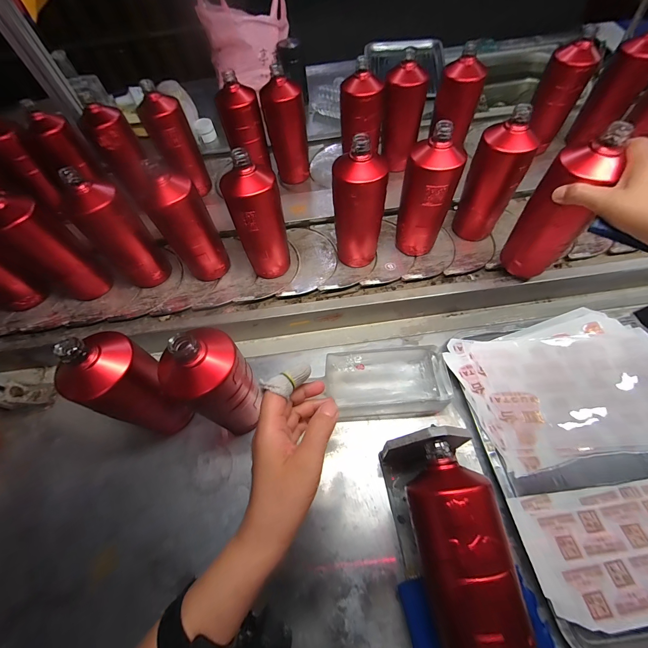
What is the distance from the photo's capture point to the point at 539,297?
0.57m

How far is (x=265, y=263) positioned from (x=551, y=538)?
21.61 inches

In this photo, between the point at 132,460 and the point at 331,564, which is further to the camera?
the point at 132,460

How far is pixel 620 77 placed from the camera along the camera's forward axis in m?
0.58

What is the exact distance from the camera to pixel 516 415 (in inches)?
16.90

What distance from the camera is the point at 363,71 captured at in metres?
0.54

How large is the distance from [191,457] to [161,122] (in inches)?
24.23

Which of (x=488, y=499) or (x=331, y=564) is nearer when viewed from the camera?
(x=488, y=499)

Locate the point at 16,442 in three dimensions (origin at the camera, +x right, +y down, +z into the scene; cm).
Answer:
(-48.7, 18.7, 47.3)

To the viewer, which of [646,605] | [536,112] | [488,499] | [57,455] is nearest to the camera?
[488,499]

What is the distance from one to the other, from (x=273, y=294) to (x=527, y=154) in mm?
450

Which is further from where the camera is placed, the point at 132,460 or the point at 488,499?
the point at 132,460

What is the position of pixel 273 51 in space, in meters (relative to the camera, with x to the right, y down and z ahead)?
(-0.143, -0.777, 0.852)

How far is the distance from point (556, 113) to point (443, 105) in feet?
0.81

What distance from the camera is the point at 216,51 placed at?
2.858ft

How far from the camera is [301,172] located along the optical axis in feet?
2.28

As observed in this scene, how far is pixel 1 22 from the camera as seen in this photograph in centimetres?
59.7

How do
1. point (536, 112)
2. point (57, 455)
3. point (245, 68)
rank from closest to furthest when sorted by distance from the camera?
point (57, 455) → point (536, 112) → point (245, 68)

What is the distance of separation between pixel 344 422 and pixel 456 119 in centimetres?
62.0

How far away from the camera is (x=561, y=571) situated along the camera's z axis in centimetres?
33.8

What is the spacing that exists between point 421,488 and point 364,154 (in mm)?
419

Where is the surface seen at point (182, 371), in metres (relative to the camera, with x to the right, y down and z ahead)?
(-0.144, 0.048, 0.306)

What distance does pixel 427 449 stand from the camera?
1.045 ft
